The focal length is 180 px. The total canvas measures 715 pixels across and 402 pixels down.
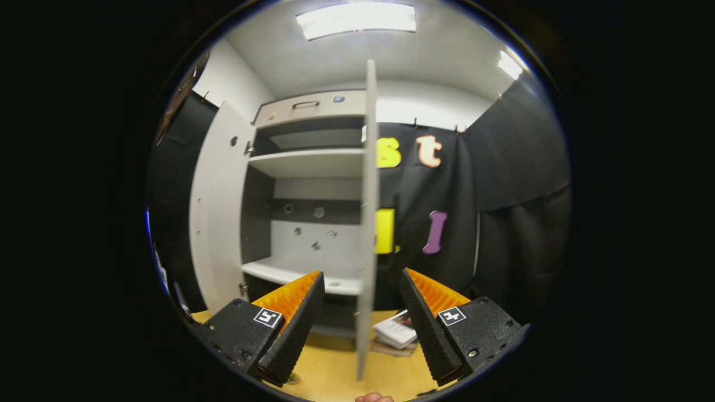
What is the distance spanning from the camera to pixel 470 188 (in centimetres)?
105.2

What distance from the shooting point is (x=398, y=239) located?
38.43 inches

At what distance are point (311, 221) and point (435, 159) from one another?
0.878 meters

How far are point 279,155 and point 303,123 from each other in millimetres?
168

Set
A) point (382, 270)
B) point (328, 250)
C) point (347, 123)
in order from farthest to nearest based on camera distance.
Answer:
point (382, 270), point (328, 250), point (347, 123)

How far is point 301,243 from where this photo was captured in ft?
2.594

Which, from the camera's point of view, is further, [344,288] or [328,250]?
[328,250]

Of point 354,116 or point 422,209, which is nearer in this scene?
point 354,116

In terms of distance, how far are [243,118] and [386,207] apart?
875 millimetres

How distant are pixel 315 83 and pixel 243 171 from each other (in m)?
1.868

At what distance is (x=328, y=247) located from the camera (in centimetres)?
76.8

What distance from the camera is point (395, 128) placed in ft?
3.611

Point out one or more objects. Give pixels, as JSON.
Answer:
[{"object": "table", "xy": [335, 368]}]

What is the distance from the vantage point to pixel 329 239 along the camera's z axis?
77.3 cm

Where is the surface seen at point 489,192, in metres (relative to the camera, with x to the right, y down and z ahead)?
(0.831, -0.088, 0.891)

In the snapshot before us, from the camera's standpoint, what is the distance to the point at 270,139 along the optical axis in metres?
0.706

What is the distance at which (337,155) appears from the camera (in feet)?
1.704

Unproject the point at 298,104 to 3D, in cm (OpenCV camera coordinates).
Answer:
(-24.2, -45.2, 56.1)
